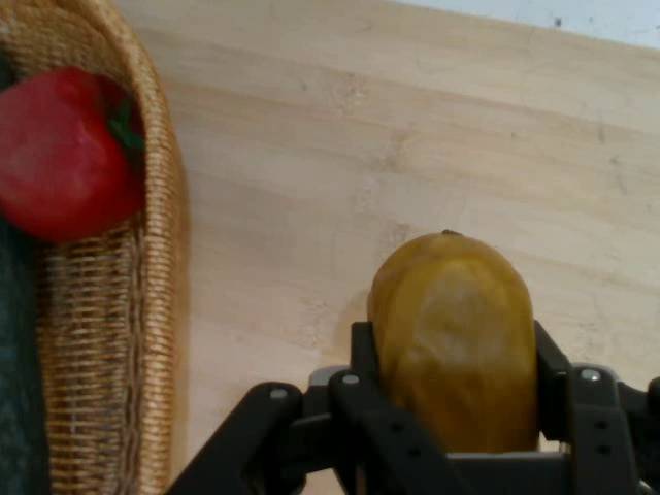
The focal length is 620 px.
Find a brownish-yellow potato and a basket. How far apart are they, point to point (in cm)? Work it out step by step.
Brownish-yellow potato: pixel (450, 306), depth ≈ 15.2 cm
Basket: pixel (104, 286), depth ≈ 30.8 cm
Gap in the image plane ≈ 14.0 cm
Depth gap = 30.8 - 15.2 = 15.6 cm
Distance = √(gap in the image plane² + depth gap²) = √(14.0² + 15.6²) = 21.0 cm
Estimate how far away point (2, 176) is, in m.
0.25
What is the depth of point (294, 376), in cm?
29.0
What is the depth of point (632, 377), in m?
0.27
